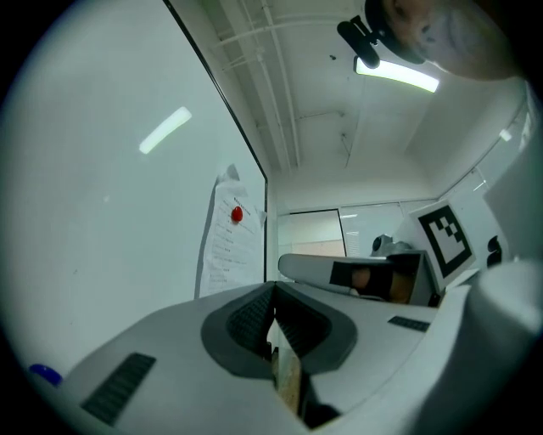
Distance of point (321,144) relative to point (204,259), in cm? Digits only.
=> 284.2
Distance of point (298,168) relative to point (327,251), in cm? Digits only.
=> 176.5
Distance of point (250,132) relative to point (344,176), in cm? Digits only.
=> 193.8
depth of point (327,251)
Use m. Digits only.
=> 2.024
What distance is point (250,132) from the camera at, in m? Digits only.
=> 1.572
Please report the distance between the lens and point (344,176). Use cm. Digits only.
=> 230.0
